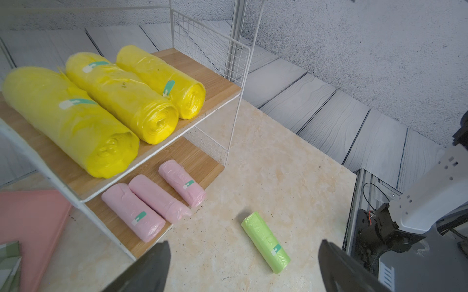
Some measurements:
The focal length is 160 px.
Which way would a fan aimed from the green roll at [254, 225] at the floor yellow roll at [116, 88] push the air, right or left as seen by the camera?
=> left
Suppose the picture is mirrored left-to-right. Is the green roll at [254, 225] then to the right or left of the floor yellow roll at [116, 88]?
=> left
If a horizontal line sweeps up the photo from its bottom edge, which would it touch first, the green roll at [254, 225] or the floor yellow roll at [116, 88]?
=> the green roll
Turn the image a quarter turn counterclockwise. Which of the floor yellow roll at [116, 88] or the green roll at [254, 225] would then be further left?
=> the floor yellow roll
Assuming they are the same real size, which would fill more of this camera's frame, the floor yellow roll at [116, 88] or the green roll at [254, 225]?
=> the floor yellow roll
A robot ignoring depth compares the image sizes of the green roll at [254, 225] and the floor yellow roll at [116, 88]. Would it overestimate or underestimate the true size of the green roll at [254, 225] relative to the floor yellow roll at [116, 88]?
=> underestimate
